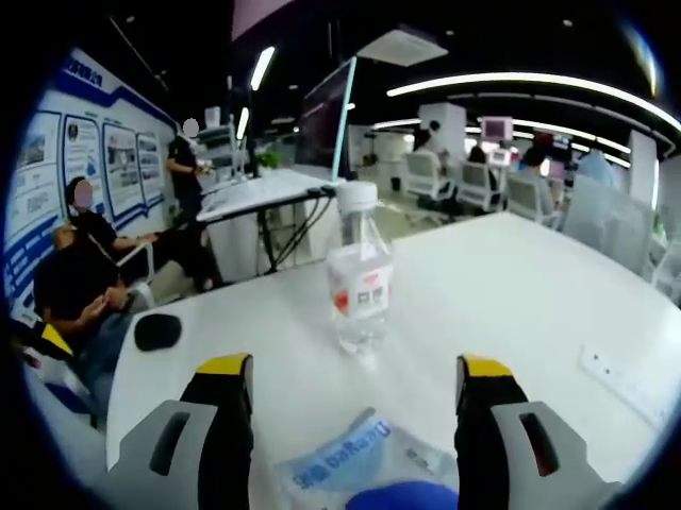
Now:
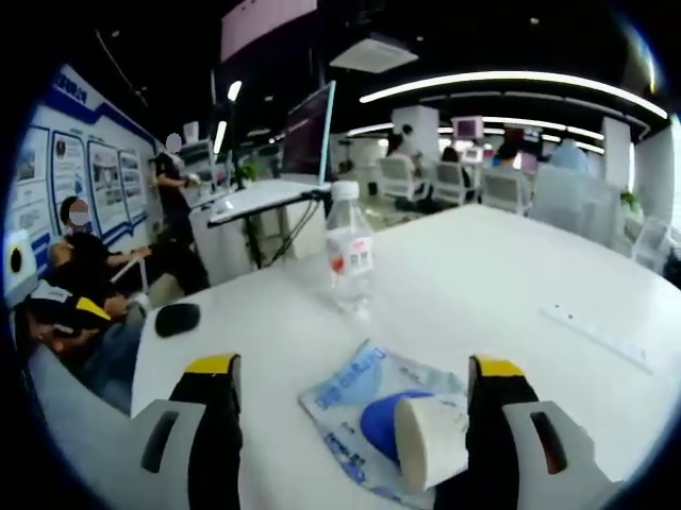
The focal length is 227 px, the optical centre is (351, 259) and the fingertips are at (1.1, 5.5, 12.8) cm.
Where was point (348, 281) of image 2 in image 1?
[353, 321]
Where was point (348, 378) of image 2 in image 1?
[337, 457]
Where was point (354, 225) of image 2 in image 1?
[367, 242]
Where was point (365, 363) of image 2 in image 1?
[362, 441]
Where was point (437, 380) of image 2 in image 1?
[451, 469]
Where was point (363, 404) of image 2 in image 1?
[353, 489]
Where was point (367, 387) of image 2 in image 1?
[361, 469]
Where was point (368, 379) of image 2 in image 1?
[364, 460]
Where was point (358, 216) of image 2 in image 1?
[371, 228]
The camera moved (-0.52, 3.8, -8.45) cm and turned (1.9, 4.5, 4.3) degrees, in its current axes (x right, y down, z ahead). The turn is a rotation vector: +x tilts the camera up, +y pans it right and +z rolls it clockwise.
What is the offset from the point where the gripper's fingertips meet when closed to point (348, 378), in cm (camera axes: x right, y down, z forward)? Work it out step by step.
Match in image 1: (337, 457)
Lens distortion: too large to triangulate
Depth by eye ≈ 20.1 cm
Right of the camera ≈ -0.3 cm
Down from the camera ≈ 11.8 cm
From the fingertips = (right, down, depth) - fingertips = (-0.3, 11.8, 20.1) - (1.1, 5.5, 12.8) = (-1.4, 6.3, 7.3) cm
Is that point where the fingertips would close? no
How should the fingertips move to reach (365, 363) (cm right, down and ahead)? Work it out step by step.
Match in image 1: (362, 441)
Lens distortion: too large to triangulate
Depth by eye ≈ 21.3 cm
Right of the camera ≈ 1.5 cm
Down from the camera ≈ 10.7 cm
From the fingertips = (right, down, depth) - fingertips = (1.5, 10.7, 21.3) - (1.1, 5.5, 12.8) = (0.4, 5.2, 8.5) cm
Is that point where the fingertips would close? no
